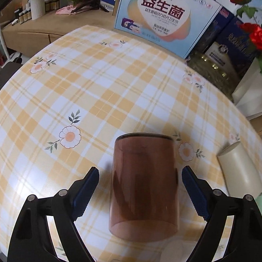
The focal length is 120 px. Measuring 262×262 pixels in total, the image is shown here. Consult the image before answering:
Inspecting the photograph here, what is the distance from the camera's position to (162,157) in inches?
3.71

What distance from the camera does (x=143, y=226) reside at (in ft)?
0.219

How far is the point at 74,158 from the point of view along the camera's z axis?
0.138 m

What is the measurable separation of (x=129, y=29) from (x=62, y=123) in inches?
14.60

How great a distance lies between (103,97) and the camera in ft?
0.580

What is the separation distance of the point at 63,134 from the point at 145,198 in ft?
0.416

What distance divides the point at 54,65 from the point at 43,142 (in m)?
0.150

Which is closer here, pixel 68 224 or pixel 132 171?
pixel 68 224

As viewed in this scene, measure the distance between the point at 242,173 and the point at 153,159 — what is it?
16.8cm

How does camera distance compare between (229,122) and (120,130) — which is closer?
(120,130)

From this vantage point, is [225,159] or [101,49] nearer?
[225,159]

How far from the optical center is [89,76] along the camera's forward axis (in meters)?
0.186

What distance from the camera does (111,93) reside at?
0.182 m

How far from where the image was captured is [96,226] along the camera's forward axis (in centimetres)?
11.3

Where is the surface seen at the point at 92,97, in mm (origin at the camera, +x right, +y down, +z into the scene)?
(-57, -50, 173)

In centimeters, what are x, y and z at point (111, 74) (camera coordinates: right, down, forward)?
(-3.4, -9.8, 19.7)

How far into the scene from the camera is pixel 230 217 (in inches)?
5.68
